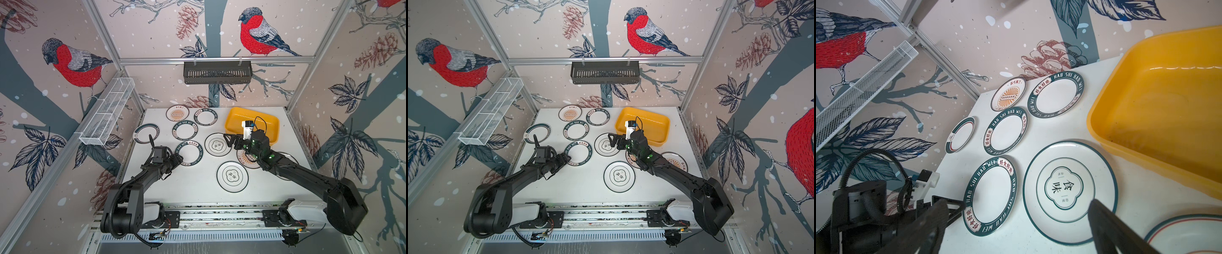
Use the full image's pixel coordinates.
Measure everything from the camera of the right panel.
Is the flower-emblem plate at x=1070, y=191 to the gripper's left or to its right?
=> That's right.
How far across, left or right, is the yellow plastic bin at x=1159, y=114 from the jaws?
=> Looks like 26.1 centimeters right.
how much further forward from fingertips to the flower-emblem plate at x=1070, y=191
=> Around 13.1 centimeters to go.
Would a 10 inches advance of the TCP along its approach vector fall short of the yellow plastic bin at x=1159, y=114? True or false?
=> false
